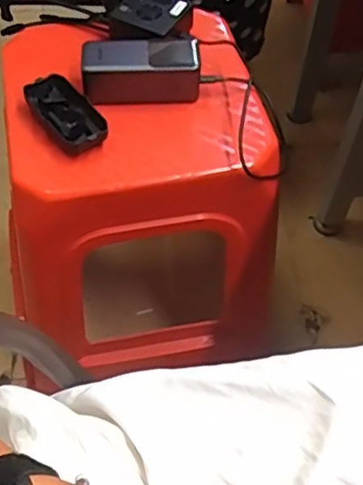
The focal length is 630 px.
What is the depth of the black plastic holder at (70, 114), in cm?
70.4
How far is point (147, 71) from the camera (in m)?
0.693
